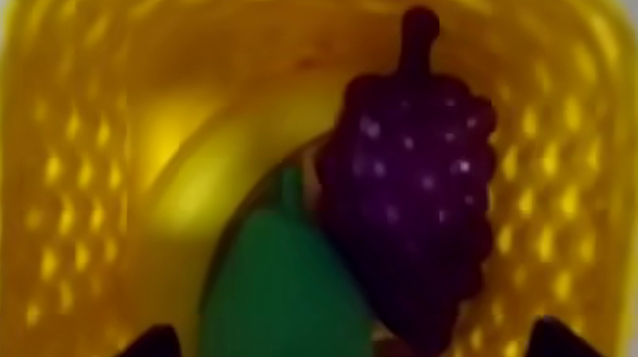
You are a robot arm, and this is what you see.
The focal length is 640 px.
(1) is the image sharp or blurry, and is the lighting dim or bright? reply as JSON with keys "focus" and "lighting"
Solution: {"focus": "blurry", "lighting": "dim"}
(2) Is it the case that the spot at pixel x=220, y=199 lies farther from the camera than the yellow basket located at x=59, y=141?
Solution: yes
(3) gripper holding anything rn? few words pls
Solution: No, nothing held
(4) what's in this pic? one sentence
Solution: A view down into a yellow basket with a purple bunch of grapes, a green pear-like item with a stem and a curved yellow item that looks like a banana, with dark gripper tips at the bottom edge.
